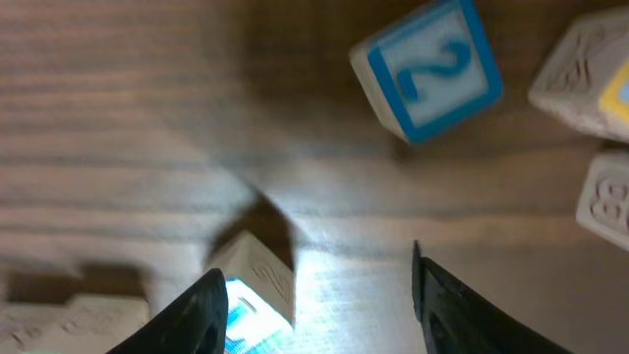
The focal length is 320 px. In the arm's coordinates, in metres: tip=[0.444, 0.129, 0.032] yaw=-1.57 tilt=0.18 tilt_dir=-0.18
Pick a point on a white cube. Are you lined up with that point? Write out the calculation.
White cube: at (603, 202)
Where the gripper would land: (308, 236)
Gap right in the picture ≈ 0.112 m
Gap up in the picture ≈ 0.018 m
Picture right, in the arm's axes = (cos(yaw), sin(yaw)) = (cos(-1.57), sin(-1.57)) = (0.001, -1.000)
Picture up, in the arm's axes = (-sin(yaw), cos(yaw)) = (1.000, 0.001)
Move = gap right × picture right + gap up × picture up = 0.112 × (0.001, -1.000) + 0.018 × (1.000, 0.001) = (0.018, -0.112) m
Target = tip + move = (0.444, 0.129) + (0.018, -0.112) = (0.462, 0.017) m
Distance to move = √(0.018² + (-0.112)²) = 0.113 m
Lined up (within 0.02 m)? 0.113 ≥ 0.02, so no
